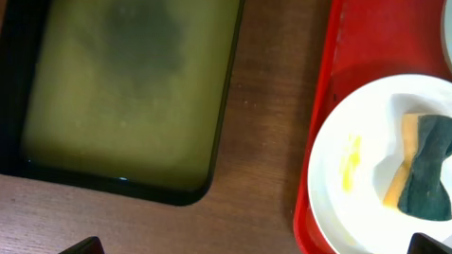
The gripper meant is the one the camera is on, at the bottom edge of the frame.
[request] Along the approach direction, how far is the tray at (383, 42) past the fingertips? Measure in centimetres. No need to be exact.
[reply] approx. 24 centimetres
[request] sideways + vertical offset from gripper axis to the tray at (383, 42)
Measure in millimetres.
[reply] 120 millimetres to the right; 31 millimetres up
